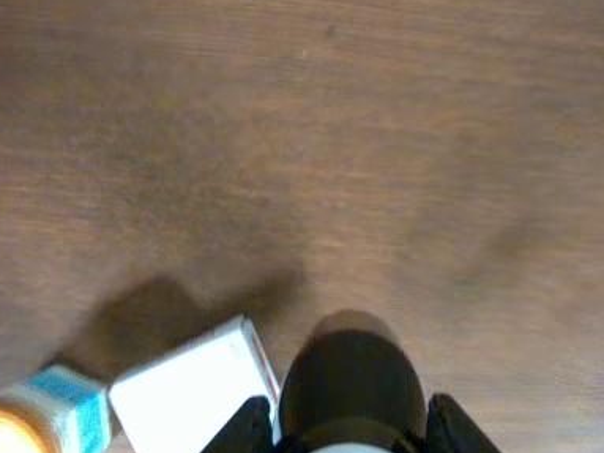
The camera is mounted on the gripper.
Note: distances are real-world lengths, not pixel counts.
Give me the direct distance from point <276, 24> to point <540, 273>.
15.4 cm
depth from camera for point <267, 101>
21.9 cm
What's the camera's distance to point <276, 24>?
22.0 cm
